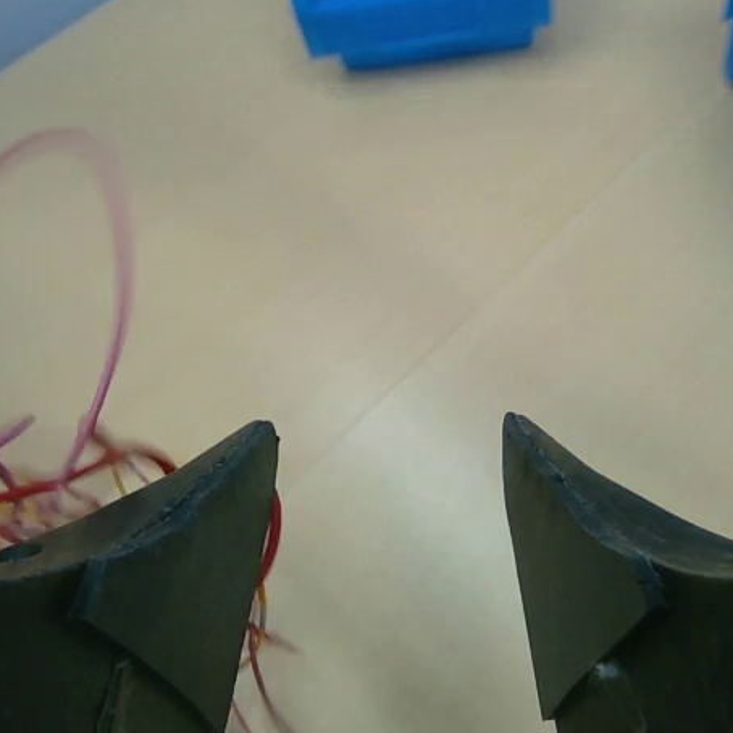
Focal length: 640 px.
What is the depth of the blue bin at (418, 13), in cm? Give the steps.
Real size ≈ 15.0 cm
Edge pixels: (296, 13), (549, 13)
Size in the image = 549 − 296 = 253 px
Distance from the camera = focal length × real size ÷ size in the image = 640 × 15.0 ÷ 253 = 37.9 cm
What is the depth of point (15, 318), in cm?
37.7
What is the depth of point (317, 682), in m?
0.233
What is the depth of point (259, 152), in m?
0.411
